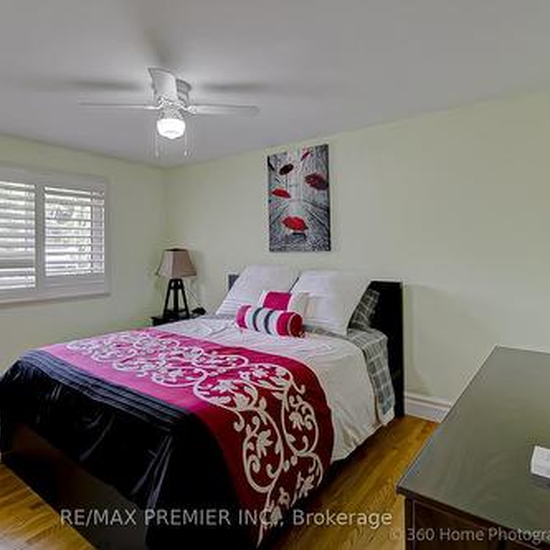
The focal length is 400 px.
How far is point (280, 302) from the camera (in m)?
2.949
